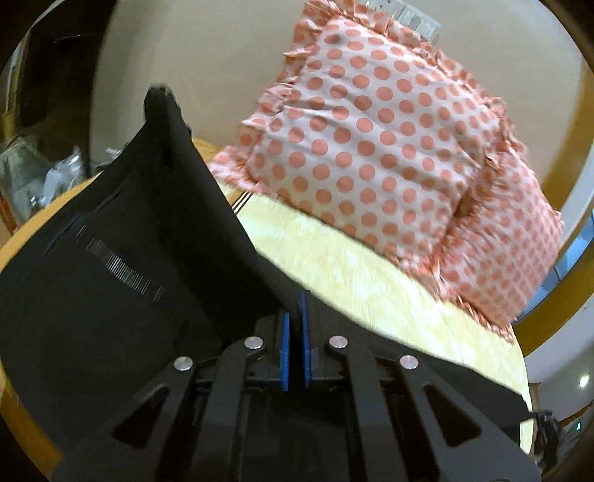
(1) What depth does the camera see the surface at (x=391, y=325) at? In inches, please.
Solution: roughly 11.7 in
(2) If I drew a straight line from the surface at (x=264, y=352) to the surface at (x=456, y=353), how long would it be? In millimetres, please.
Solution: roughly 416 mm
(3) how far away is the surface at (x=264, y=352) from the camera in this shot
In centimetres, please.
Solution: roughly 7.3 cm
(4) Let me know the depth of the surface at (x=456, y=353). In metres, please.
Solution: roughly 0.304 m
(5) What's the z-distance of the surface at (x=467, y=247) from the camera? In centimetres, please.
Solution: roughly 41.7 cm
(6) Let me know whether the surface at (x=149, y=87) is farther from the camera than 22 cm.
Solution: yes
